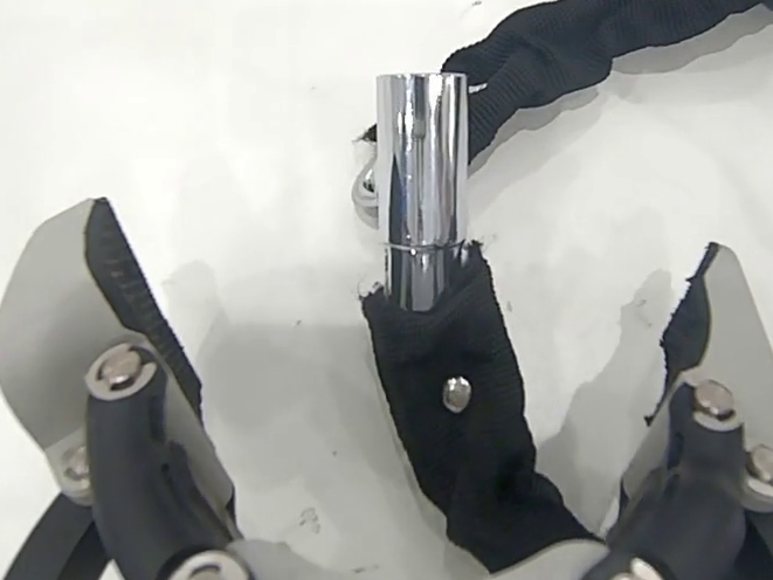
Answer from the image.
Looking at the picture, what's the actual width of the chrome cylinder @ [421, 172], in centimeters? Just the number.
2
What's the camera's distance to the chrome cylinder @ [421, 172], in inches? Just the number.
4
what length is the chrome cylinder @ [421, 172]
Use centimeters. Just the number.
5
